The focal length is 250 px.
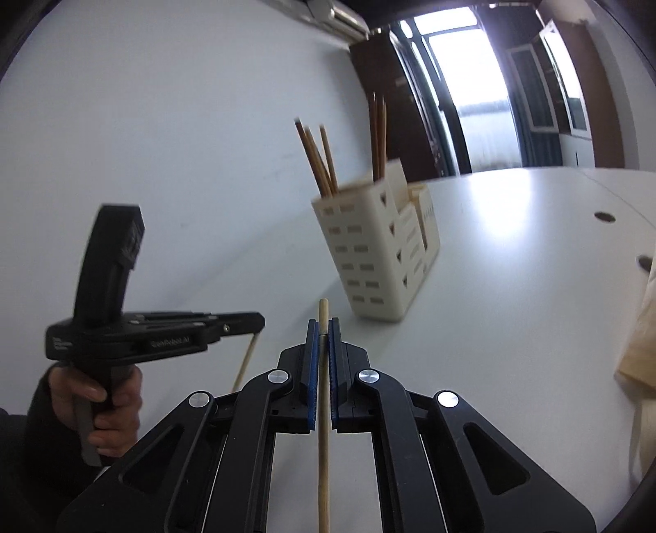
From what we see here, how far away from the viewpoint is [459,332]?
0.241 metres

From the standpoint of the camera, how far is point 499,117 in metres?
2.089

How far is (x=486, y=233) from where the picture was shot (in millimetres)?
392

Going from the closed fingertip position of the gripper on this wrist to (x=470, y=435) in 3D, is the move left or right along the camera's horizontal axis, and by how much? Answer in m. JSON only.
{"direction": "right", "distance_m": 0.042}

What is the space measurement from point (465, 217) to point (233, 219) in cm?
75.4

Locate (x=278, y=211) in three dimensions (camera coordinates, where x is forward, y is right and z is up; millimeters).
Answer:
(1053, -216, 244)

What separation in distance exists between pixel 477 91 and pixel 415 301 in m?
3.220

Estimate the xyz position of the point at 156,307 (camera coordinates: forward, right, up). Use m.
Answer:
(0.624, -0.516, -0.119)

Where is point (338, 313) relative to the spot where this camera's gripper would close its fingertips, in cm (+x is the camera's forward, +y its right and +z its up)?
(22.7, 1.4, -2.8)

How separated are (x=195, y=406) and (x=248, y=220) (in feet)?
3.056

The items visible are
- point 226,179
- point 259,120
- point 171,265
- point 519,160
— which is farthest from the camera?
point 519,160

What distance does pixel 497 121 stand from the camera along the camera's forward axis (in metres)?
2.141

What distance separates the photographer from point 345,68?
1.630 meters

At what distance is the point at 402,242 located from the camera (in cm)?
29.8

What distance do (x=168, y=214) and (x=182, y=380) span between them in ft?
1.857

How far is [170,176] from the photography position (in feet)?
2.154

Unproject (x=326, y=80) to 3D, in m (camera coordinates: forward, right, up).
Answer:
(1.408, -0.011, 1.317)

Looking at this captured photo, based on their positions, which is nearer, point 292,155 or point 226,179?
point 226,179

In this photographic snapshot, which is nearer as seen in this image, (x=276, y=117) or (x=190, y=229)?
(x=190, y=229)

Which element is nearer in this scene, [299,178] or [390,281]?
[390,281]

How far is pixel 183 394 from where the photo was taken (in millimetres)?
277

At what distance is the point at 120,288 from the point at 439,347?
28.5cm

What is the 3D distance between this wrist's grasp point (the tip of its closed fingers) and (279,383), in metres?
0.055

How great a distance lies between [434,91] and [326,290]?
124.24 inches

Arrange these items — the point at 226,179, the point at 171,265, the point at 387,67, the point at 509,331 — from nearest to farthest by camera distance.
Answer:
the point at 509,331
the point at 171,265
the point at 226,179
the point at 387,67

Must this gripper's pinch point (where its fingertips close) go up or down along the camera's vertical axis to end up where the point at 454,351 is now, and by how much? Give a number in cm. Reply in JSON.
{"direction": "down", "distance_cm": 4.8}

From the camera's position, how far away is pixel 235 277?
0.644 metres
